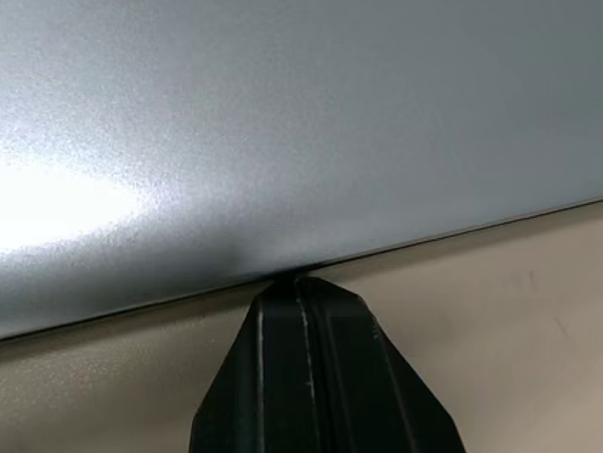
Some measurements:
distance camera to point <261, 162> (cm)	8.7
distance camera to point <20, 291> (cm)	7.8
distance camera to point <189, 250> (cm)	8.4
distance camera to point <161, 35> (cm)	8.3
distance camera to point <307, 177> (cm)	8.9
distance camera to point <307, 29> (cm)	9.0
